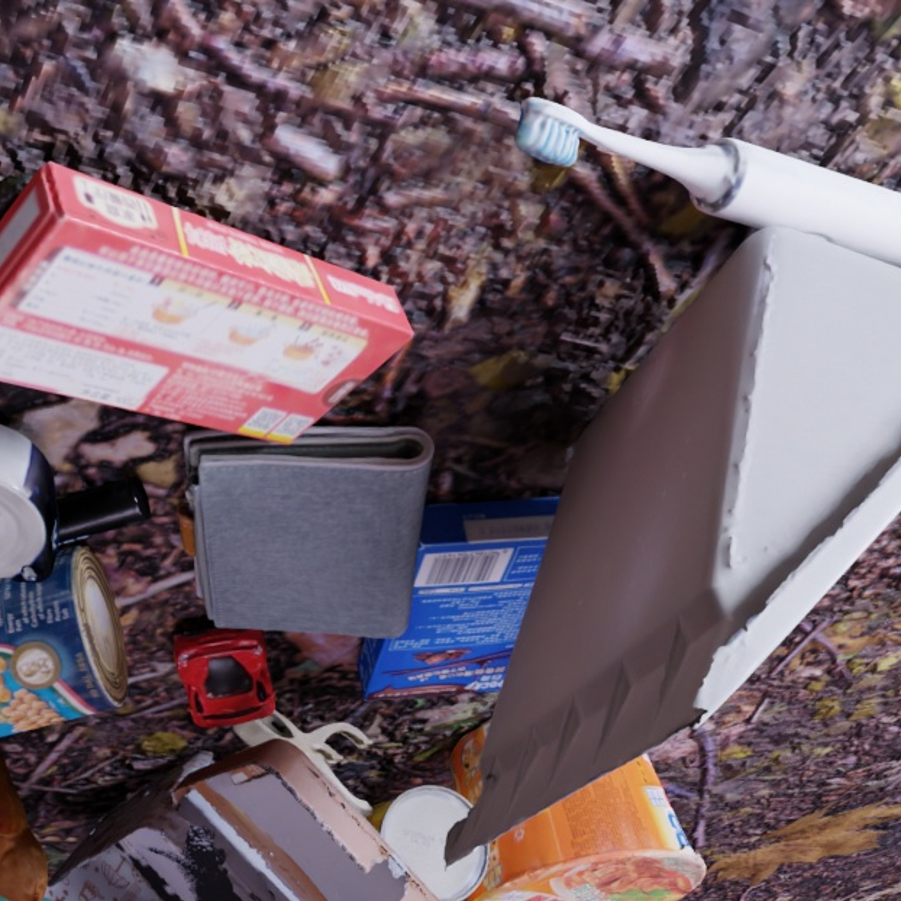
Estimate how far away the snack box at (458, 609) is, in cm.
67.9
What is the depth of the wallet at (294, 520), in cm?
58.3
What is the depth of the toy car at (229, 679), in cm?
70.5
